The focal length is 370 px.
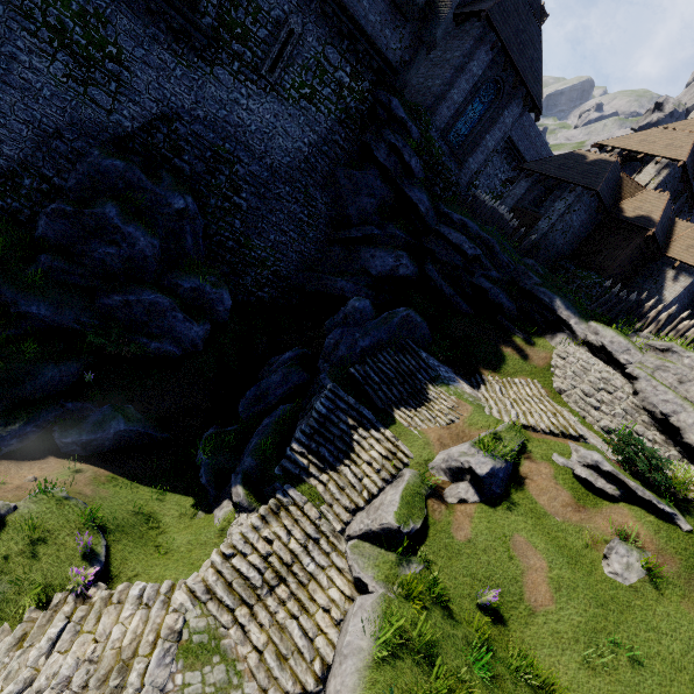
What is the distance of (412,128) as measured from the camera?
1934cm

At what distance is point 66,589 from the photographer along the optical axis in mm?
8461

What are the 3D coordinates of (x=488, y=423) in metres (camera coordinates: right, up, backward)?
(5.54, -3.02, -14.74)

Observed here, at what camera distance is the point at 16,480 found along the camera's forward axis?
37.5 feet

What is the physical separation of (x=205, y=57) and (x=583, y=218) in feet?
80.4

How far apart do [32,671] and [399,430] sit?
11.3m

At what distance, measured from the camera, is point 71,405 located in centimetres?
1351

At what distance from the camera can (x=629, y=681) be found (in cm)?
872

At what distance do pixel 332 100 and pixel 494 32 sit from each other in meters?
9.08

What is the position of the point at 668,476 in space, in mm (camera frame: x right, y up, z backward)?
(9822, -3987, -11547)

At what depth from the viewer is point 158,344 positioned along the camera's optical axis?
15626 mm

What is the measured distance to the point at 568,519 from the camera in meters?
11.8

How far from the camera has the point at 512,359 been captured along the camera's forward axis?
2066cm

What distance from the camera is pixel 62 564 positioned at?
28.9 feet

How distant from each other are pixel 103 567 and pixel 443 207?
2157 centimetres

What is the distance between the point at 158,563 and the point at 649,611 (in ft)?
42.8

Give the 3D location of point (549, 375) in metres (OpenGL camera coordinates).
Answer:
(10.74, -1.55, -20.11)

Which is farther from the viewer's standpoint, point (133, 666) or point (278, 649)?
point (278, 649)

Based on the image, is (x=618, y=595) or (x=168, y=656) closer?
(x=168, y=656)

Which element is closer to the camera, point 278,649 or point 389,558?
point 278,649

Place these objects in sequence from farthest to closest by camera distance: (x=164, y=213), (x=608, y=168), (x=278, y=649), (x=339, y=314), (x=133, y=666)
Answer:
1. (x=608, y=168)
2. (x=339, y=314)
3. (x=164, y=213)
4. (x=278, y=649)
5. (x=133, y=666)

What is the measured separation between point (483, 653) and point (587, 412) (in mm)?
13922

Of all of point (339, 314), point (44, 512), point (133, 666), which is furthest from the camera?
point (339, 314)
